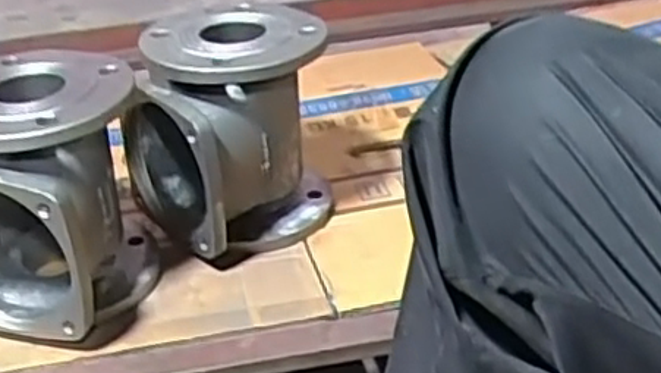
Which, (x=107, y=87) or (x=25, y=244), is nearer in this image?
(x=107, y=87)

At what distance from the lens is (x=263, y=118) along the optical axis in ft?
2.730

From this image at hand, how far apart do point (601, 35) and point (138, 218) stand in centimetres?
61.1

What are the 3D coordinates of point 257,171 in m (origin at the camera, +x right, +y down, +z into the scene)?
(-0.069, -0.014, 0.837)

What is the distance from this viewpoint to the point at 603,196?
36.6 centimetres

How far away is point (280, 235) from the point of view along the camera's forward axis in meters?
0.886

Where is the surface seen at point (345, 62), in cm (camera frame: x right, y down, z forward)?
(2.1, -17.8, 128.3)

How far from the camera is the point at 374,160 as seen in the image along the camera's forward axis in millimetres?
1041

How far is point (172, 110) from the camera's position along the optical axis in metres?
0.792

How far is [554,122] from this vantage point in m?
0.386

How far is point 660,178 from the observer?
0.359m

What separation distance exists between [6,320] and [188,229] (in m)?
0.203

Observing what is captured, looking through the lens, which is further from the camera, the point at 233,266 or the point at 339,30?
the point at 339,30

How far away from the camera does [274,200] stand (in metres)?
0.892

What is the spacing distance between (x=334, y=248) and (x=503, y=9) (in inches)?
32.37

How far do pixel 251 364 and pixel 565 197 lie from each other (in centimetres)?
42.9

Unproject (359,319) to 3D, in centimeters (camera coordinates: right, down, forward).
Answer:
(2.5, 11.6, 78.5)

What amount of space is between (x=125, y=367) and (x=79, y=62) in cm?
27.1

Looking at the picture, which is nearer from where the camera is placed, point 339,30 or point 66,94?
point 66,94

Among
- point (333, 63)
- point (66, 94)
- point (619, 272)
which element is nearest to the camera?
point (619, 272)

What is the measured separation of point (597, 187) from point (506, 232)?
0.047 meters

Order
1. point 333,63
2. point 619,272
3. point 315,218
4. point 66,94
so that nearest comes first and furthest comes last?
point 619,272 → point 66,94 → point 315,218 → point 333,63

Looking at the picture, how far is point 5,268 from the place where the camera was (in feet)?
2.581
